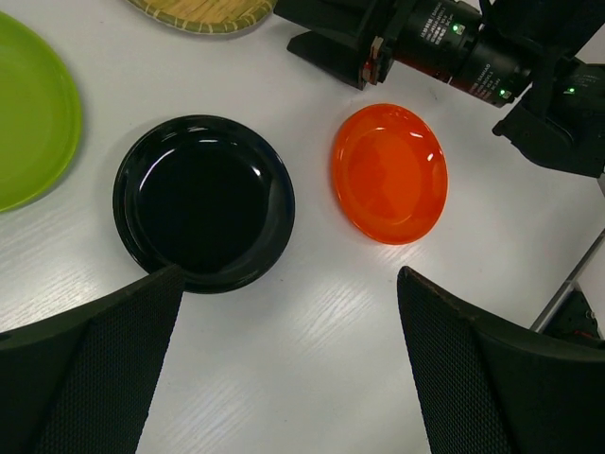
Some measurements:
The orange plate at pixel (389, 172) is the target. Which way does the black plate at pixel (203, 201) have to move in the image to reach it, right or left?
right
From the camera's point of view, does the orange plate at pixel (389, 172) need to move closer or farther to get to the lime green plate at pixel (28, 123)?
closer
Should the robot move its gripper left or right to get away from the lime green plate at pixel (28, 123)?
right
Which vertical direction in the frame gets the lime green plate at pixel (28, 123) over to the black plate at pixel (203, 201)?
down
